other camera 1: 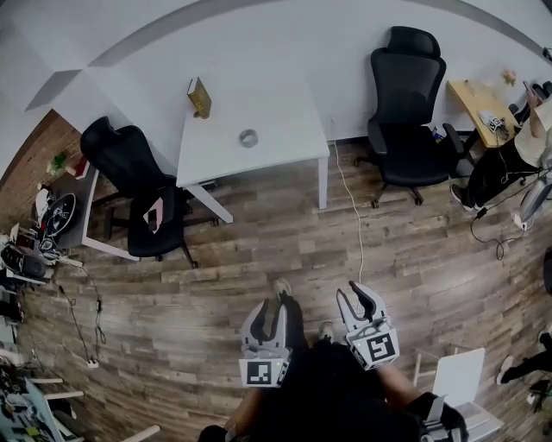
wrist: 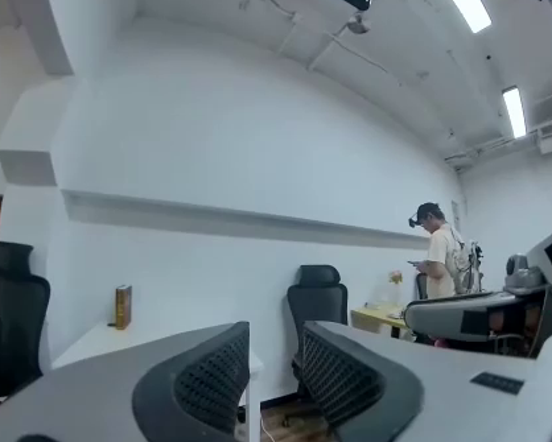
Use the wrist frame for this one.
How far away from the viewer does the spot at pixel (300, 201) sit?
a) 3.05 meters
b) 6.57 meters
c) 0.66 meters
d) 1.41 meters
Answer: d
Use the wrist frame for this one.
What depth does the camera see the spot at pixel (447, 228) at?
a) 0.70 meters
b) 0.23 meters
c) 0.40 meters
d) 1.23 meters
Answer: d
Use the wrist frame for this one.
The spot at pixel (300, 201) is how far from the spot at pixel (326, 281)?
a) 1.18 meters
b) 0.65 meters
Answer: b
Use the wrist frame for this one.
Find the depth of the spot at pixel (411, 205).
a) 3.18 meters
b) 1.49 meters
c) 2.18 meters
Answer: c
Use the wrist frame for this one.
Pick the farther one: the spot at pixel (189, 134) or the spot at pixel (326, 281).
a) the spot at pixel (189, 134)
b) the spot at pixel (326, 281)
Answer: b
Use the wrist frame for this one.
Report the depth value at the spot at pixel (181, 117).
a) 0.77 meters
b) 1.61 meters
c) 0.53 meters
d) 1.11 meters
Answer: d
